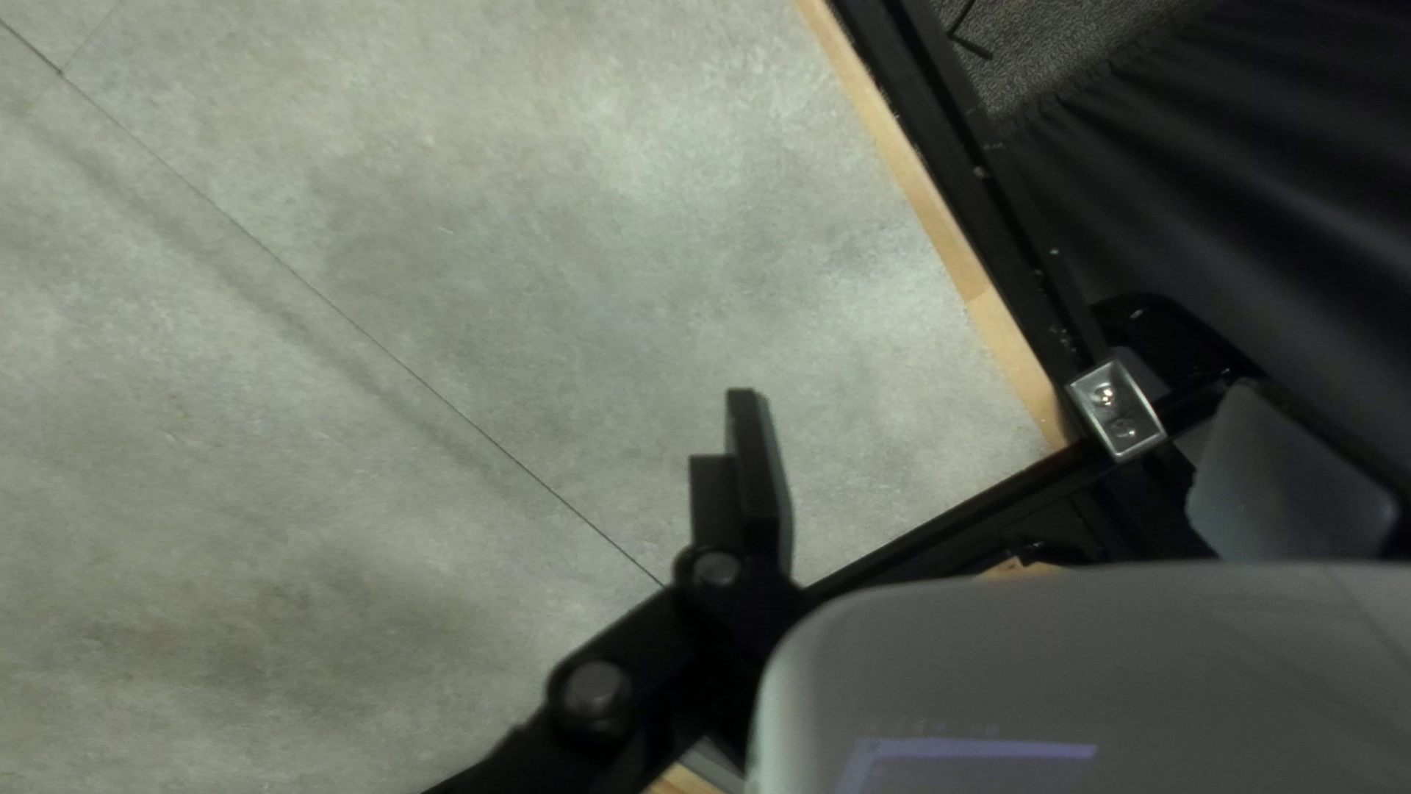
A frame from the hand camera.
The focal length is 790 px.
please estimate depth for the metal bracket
I'd say 11.1 in.
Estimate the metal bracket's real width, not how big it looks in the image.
Around 0.8 in, I'd say.
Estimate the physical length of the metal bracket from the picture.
I'd guess 1.3 in.
